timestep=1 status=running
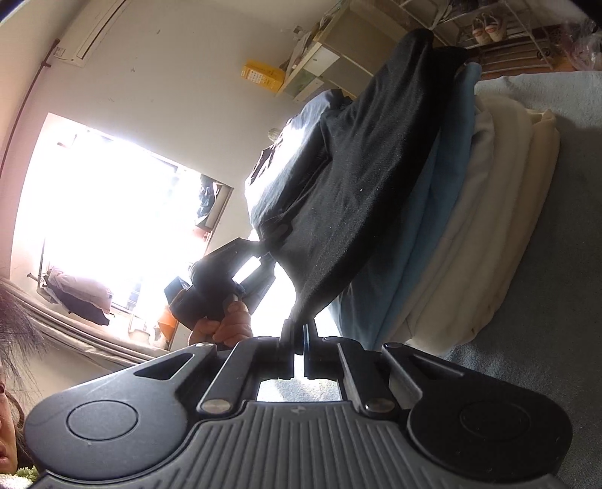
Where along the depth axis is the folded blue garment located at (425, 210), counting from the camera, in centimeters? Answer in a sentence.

Judging by eye, the folded blue garment located at (425, 210) is 16.1 cm from the camera.

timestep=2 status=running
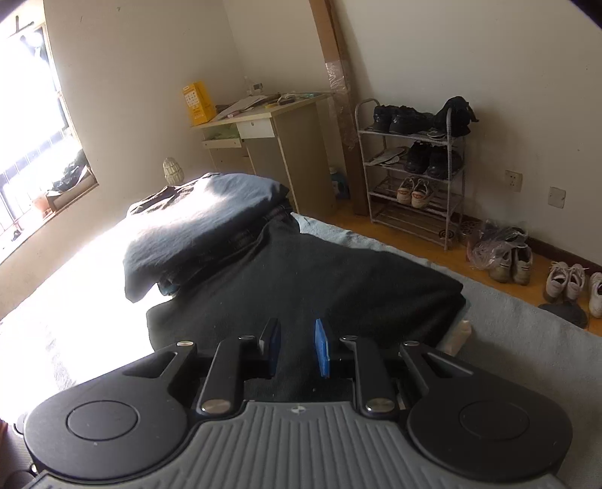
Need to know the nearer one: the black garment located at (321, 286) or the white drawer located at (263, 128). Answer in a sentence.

Comparing how far the black garment located at (321, 286) and the white drawer located at (263, 128) are from the camera, the nearer is the black garment.

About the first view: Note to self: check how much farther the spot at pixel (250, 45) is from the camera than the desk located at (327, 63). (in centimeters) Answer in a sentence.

The extra depth of the spot at pixel (250, 45) over the desk located at (327, 63) is 42.9 cm.

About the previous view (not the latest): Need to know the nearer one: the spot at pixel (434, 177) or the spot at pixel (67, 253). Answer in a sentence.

Of the spot at pixel (434, 177) and the spot at pixel (67, 253), nearest the camera position is the spot at pixel (434, 177).

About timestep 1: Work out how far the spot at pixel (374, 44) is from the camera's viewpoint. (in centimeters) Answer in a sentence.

The spot at pixel (374, 44) lies at roughly 102.1 cm from the camera.

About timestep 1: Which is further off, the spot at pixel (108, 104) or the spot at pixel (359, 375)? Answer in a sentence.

Of the spot at pixel (108, 104) and the spot at pixel (359, 375), the one farther from the camera is the spot at pixel (108, 104).

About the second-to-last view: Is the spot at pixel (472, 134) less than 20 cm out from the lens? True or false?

True.

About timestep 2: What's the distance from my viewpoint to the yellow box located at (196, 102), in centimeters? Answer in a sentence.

The scene depth at the yellow box located at (196, 102) is 143.9 cm.

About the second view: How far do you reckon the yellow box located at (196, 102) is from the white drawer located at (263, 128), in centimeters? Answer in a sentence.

The 3D distance between the yellow box located at (196, 102) and the white drawer located at (263, 128) comes to 61.0 cm.

